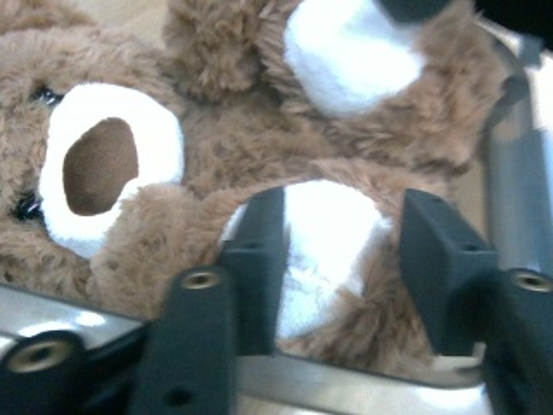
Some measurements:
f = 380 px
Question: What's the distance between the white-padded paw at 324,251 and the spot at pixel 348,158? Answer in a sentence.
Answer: The spot at pixel 348,158 lies at a distance from the white-padded paw at 324,251 of about 3.8 centimetres.

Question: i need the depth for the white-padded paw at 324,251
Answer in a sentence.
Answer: The camera is separated from the white-padded paw at 324,251 by 11.0 centimetres.

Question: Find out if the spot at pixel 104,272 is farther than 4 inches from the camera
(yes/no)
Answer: yes

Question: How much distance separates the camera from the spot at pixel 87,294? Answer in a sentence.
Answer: The spot at pixel 87,294 is at a depth of 13.4 centimetres.

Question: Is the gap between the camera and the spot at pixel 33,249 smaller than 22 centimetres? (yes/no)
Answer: yes

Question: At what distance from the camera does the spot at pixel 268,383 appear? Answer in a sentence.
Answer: Seen from the camera, the spot at pixel 268,383 lies at a depth of 7.5 centimetres.

